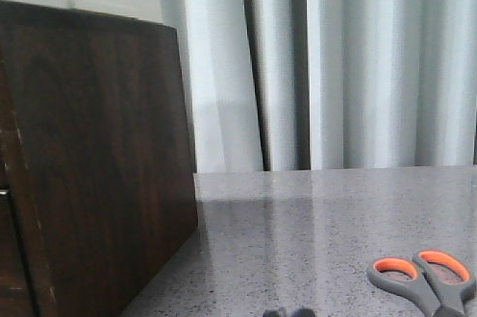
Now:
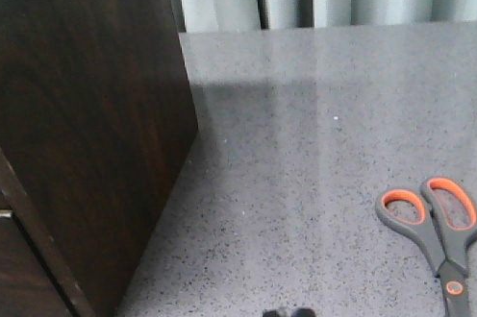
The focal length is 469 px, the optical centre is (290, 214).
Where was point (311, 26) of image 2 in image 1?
[308, 169]
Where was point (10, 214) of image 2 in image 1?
[5, 193]
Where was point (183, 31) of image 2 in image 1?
[194, 172]
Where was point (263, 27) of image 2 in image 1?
[265, 170]
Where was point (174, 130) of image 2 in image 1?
[175, 210]
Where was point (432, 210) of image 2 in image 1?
[424, 272]
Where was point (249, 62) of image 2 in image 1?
[251, 188]
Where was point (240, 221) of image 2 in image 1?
[230, 285]
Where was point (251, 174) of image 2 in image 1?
[245, 254]
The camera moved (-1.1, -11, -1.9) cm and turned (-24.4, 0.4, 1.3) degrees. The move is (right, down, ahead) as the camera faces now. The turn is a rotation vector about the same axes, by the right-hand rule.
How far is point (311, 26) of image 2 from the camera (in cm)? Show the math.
Same point in image 1: (308, 169)
Lens distortion: small
With the camera's turn undone = (308, 169) rotated by (24.4, -0.4, -1.3) degrees = (303, -56)
Parallax in y = -56 - 26 = -82 px
Pixels from centre = -56 - 214 = -270 px
Depth = (focal length * move down - pixels from centre * move ahead) / parallax = (469 * (-11) - (-270) * (-1.9)) / (-82) = (-5159 - 513) / (-82) = -5672 / (-82) = 69.2 cm
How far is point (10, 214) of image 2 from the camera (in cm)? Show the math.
Same point in image 1: (5, 193)
Lens distortion: small
With the camera's turn undone = (5, 193) rotated by (24.4, -0.4, -1.3) degrees = (-36, -17)
Parallax in y = -17 - 214 = -231 px
Pixels from centre = -17 - 214 = -231 px
Depth = (focal length * move down - pixels from centre * move ahead) / parallax = (469 * (-11) - (-231) * (-1.9)) / (-231) = (-5159 - 438.9) / (-231) = -5597.9 / (-231) = 24.2 cm
